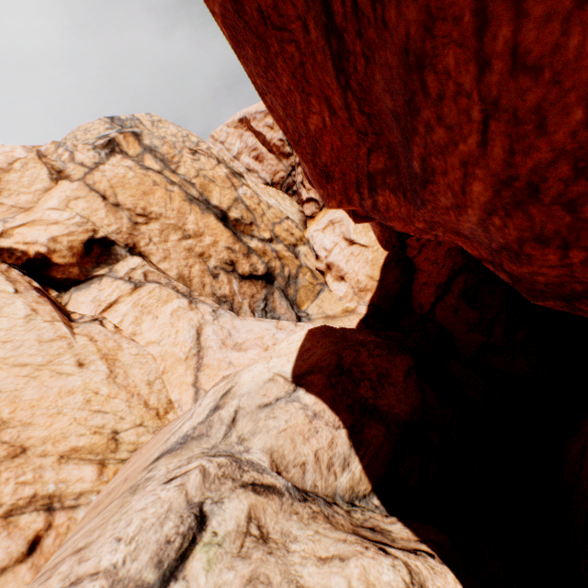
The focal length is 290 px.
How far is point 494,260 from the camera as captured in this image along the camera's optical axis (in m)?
2.38

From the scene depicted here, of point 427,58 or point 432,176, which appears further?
point 432,176

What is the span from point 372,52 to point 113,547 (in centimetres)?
568

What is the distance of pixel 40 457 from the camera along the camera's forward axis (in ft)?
24.1

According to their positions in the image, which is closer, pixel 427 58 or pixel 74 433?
pixel 427 58

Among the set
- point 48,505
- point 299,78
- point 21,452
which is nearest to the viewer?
point 299,78

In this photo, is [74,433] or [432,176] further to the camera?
[74,433]

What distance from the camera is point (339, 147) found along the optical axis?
3244 millimetres

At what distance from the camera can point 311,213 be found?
28078mm

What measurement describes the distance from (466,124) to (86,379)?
37.9 feet

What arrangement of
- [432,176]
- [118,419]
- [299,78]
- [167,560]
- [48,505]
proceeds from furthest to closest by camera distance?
[118,419]
[48,505]
[167,560]
[299,78]
[432,176]

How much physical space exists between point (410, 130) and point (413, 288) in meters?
19.8

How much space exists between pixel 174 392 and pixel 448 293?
1620cm

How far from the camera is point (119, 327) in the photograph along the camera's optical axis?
12789 mm

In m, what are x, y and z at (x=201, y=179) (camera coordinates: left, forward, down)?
(6.45, 20.55, -7.99)

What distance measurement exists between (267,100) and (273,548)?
580 cm

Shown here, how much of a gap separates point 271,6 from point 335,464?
6690 mm

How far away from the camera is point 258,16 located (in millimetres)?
2301

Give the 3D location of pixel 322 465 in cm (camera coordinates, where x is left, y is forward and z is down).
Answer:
(-56, 568, 331)

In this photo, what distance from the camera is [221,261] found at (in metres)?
19.2

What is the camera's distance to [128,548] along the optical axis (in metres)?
3.57

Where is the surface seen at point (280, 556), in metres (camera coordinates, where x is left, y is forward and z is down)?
(0.18, 3.95, 3.53)

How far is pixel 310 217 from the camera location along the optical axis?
1106 inches
